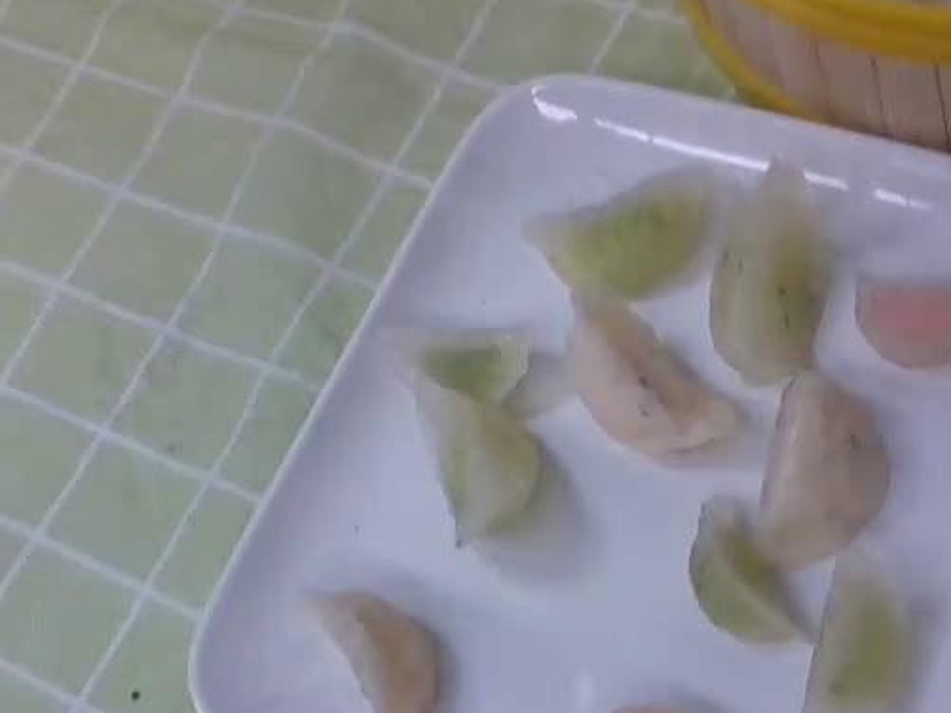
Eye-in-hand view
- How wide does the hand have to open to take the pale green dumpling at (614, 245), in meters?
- About 0.029 m.
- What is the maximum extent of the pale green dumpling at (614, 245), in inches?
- About 1.9 in.
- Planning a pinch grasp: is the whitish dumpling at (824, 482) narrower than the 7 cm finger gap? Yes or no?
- Yes.
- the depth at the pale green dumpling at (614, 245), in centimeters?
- About 50.7 cm.
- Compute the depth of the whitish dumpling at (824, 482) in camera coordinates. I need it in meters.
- About 0.471 m.
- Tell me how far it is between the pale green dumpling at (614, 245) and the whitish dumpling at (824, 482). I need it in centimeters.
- About 9.8 cm.
